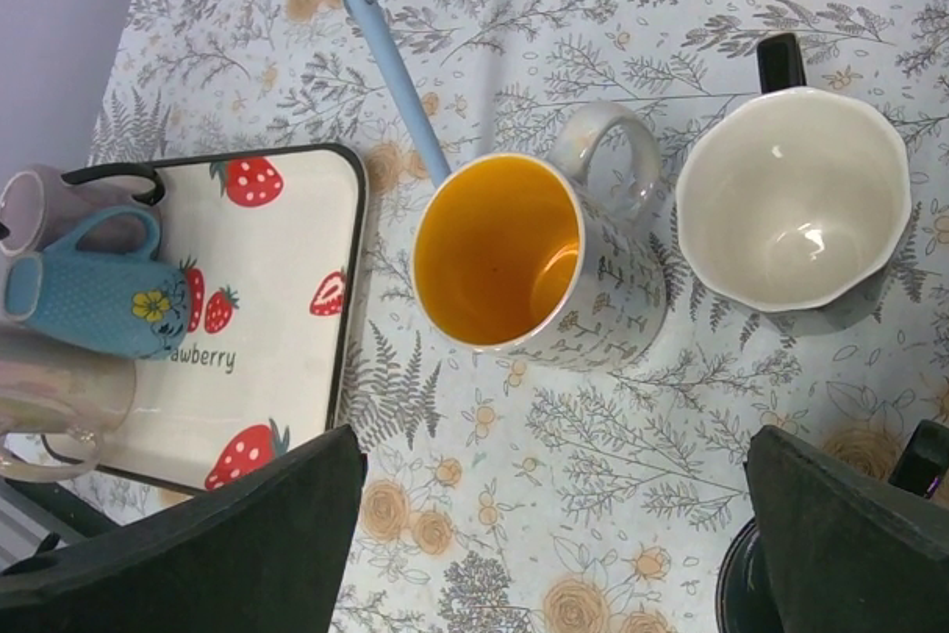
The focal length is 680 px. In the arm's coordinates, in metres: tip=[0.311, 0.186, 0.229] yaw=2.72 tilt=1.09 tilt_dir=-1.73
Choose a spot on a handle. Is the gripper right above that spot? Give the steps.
Handle: at (598, 116)
Where the gripper would land: (752, 452)
Error right in the picture ≈ -0.038 m
Error up in the picture ≈ 0.142 m
Picture right, in the arm's axes = (cos(yaw), sin(yaw)) = (cos(2.72), sin(2.72)) = (-0.912, 0.409)
Picture up, in the arm's axes = (-sin(yaw), cos(yaw)) = (-0.409, -0.912)
Move = error right × picture right + error up × picture up = -0.038 × (-0.912, 0.409) + 0.142 × (-0.409, -0.912) = (-0.023, -0.145) m
Target = tip + move = (0.311, 0.186) + (-0.023, -0.145) = (0.288, 0.041) m
Length of the move = √((-0.023)² + (-0.145)²) = 0.147 m
Lined up (within 0.02 m)? 0.147 ≥ 0.02, so no
